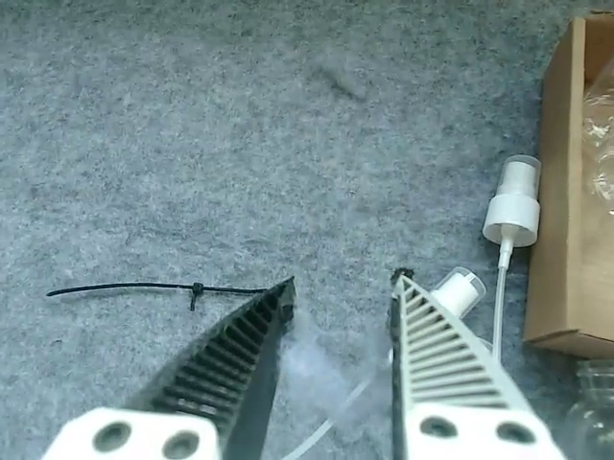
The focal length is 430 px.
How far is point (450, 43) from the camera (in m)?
0.255
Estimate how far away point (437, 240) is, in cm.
21.4
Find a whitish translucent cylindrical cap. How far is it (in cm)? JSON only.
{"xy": [461, 289], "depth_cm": 19.0}
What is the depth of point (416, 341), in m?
0.103
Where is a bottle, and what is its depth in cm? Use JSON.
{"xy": [587, 433], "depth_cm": 16.8}
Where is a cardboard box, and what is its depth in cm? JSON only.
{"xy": [570, 304], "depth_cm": 15.8}
